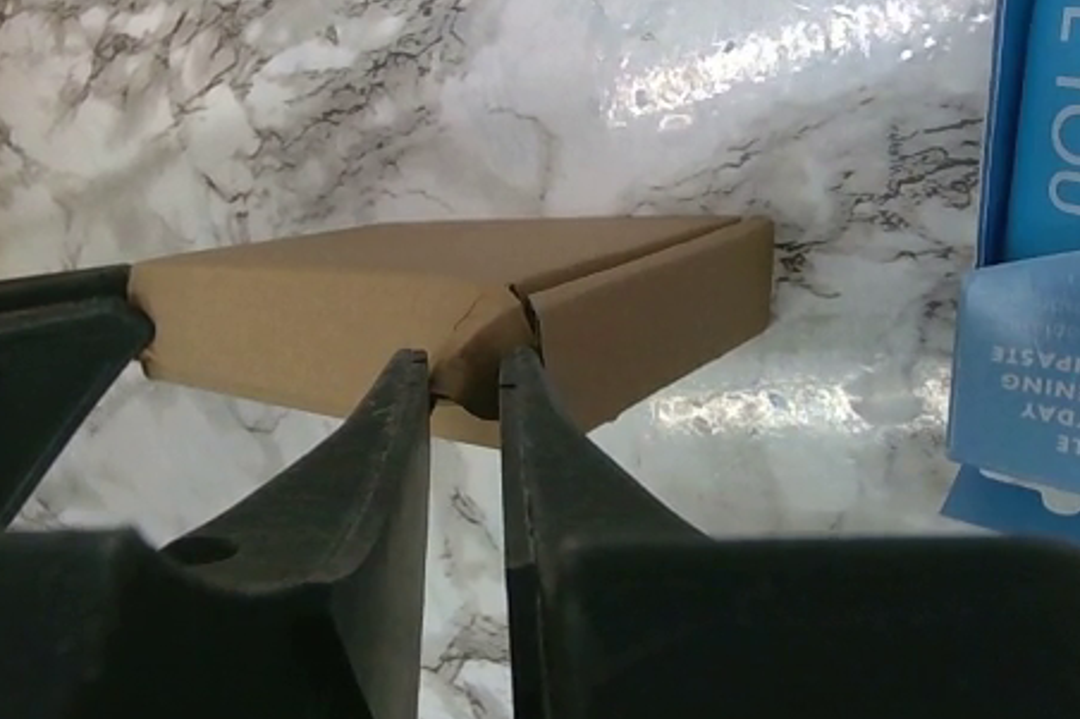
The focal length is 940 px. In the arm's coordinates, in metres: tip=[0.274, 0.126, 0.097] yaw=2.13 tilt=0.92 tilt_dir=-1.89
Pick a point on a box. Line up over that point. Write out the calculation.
Box: pixel (627, 304)
Where the gripper would land: (733, 268)
Error right in the picture: about 0.010 m (measured in the arm's xy plane; from this camera angle, the point appears left of the landing spot)
Error up in the picture: about 0.006 m (measured in the arm's xy plane; from this camera angle, the point appears below the landing spot)
Picture right, in the arm's axes = (cos(yaw), sin(yaw)) = (cos(2.13), sin(2.13)) = (-0.531, 0.848)
Picture up, in the arm's axes = (-sin(yaw), cos(yaw)) = (-0.848, -0.531)
Move = error right * picture right + error up * picture up = 0.010 * (-0.531, 0.848) + 0.006 * (-0.848, -0.531) = (-0.010, 0.005) m
Goal = tip + move = (0.274, 0.126) + (-0.010, 0.005) = (0.264, 0.131) m
Length of the move = sqrt((-0.010)^2 + 0.005^2) = 0.011 m
Lined up already (within 0.02 m)? 0.011 < 0.02, so yes
